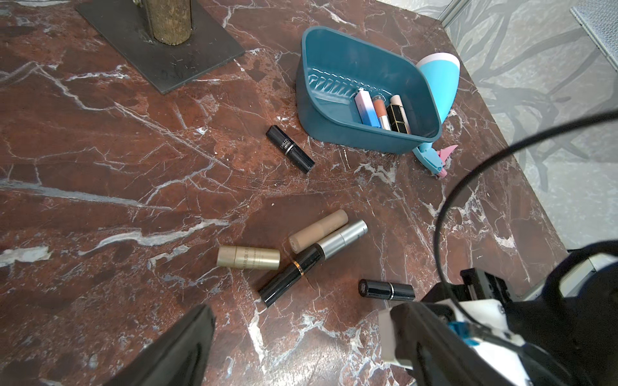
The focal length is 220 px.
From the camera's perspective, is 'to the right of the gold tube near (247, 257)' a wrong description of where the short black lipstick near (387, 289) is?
no
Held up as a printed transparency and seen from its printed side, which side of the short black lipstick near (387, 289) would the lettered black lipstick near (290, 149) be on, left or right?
left
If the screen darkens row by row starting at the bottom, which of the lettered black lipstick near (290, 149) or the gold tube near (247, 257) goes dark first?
the gold tube
